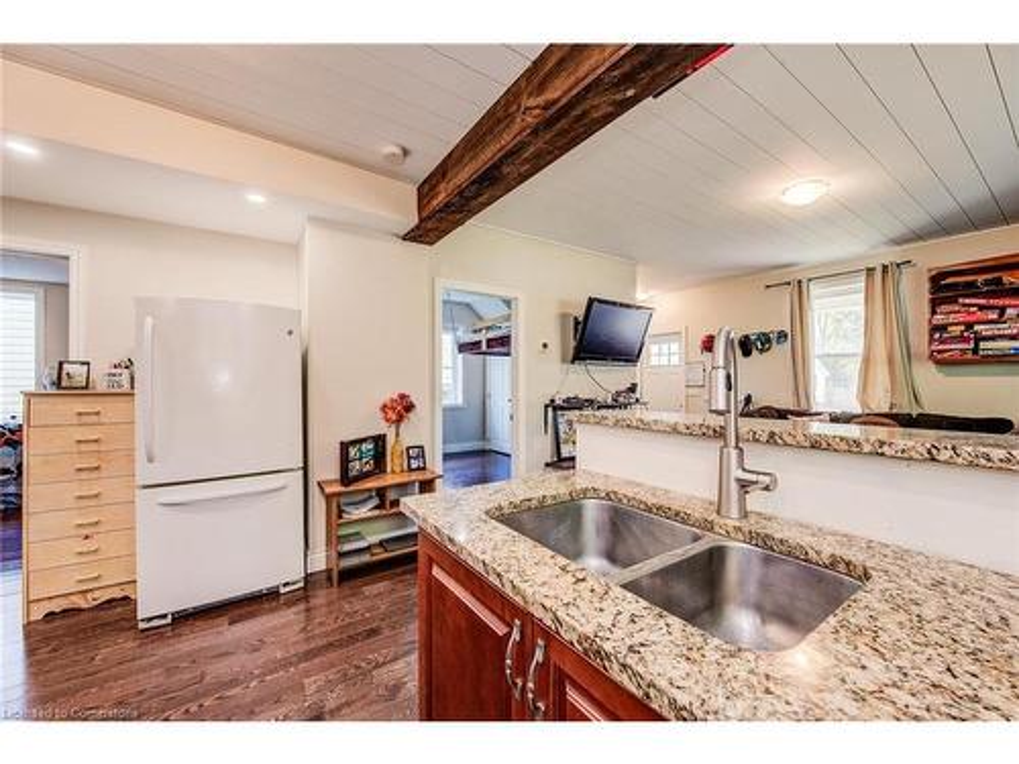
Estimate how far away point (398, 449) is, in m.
2.932
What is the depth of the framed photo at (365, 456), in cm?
275.6
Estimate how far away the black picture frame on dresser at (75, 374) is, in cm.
243.9
